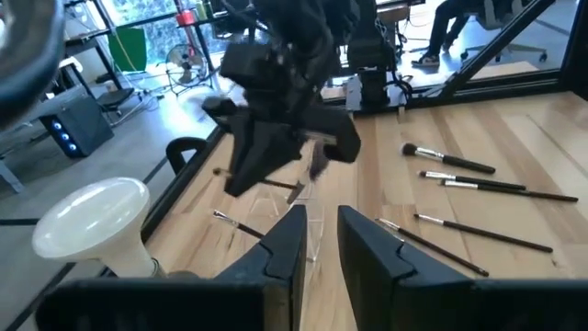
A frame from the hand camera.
Work out how far left or right the makeup brush near (411,150) is from the claw. Use cm. Count left as positive. Answer: -18.0
Robot self-check: advance 20 cm in gripper direction; still short of the makeup brush near (411,150)? Answer: Yes
